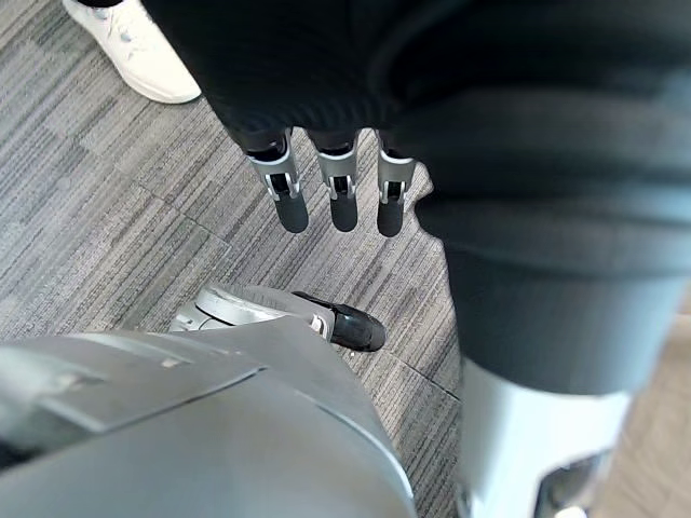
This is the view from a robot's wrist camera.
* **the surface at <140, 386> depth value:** 0.090 m.
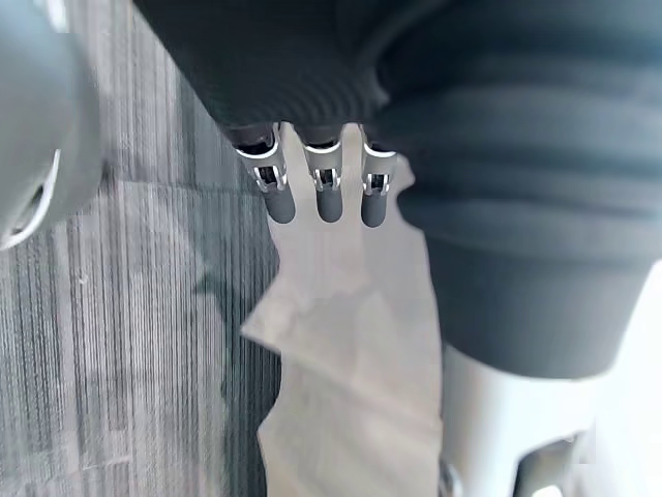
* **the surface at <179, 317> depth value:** 0.543 m.
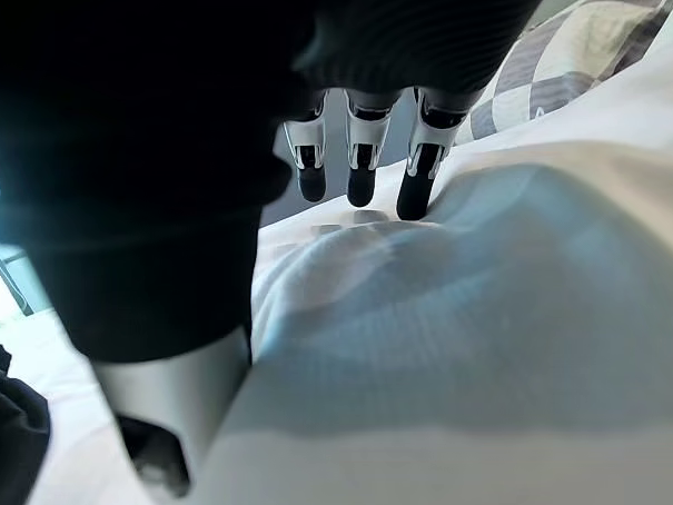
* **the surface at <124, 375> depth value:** 0.059 m.
